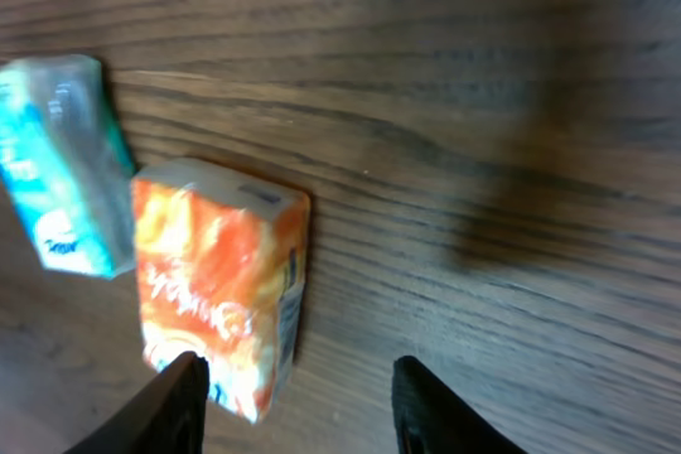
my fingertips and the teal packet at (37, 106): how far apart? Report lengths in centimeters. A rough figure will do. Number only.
11
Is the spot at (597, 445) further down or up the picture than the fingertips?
down
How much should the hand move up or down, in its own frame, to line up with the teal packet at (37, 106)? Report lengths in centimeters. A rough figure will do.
5 up
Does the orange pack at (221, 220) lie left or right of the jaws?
left
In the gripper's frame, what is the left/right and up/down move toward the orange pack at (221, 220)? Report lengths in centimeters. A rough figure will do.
2 to the left; 3 up
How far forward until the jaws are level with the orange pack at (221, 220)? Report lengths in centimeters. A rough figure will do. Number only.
3
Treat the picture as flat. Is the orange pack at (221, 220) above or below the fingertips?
above
